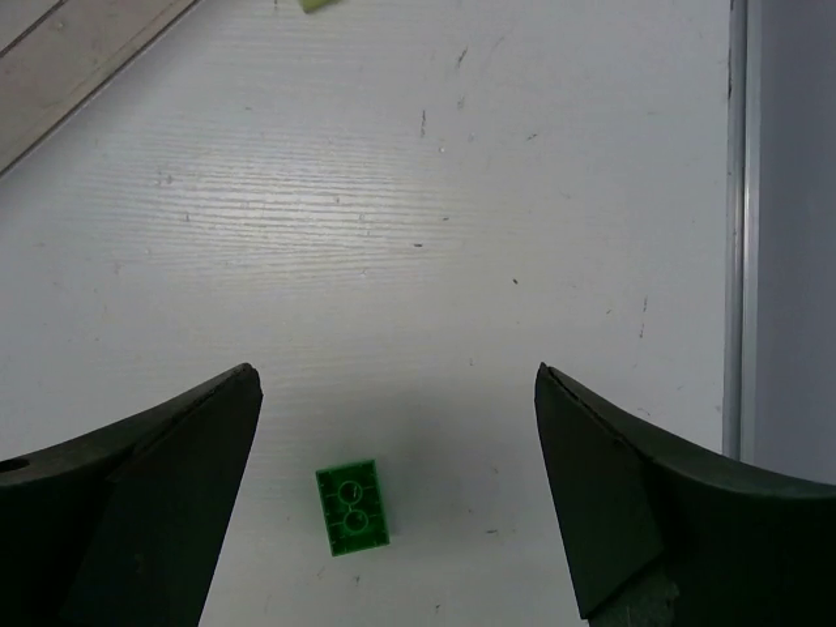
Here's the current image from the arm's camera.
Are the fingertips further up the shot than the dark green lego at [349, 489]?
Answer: yes
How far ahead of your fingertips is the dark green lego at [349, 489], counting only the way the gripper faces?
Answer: about 0.022 m
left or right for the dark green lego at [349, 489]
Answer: left
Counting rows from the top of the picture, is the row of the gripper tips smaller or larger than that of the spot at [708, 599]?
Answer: smaller
